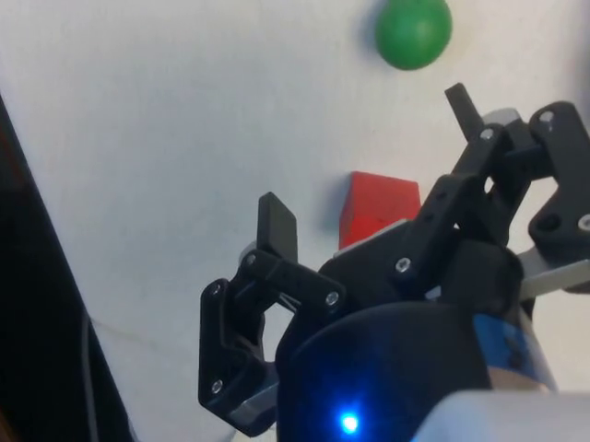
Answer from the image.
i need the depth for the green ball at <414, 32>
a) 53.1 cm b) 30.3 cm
b) 30.3 cm
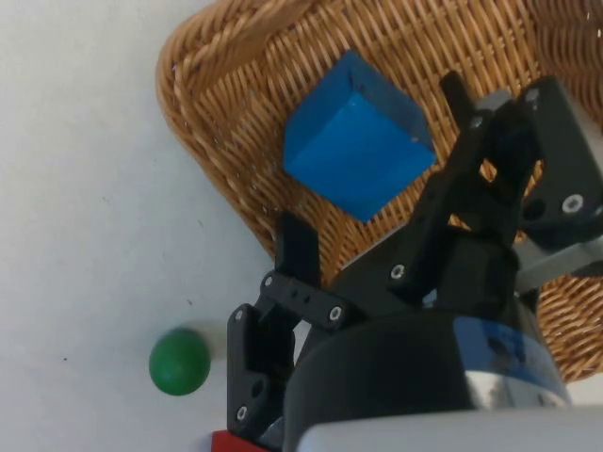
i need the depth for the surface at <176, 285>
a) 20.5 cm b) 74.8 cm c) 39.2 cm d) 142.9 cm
c) 39.2 cm
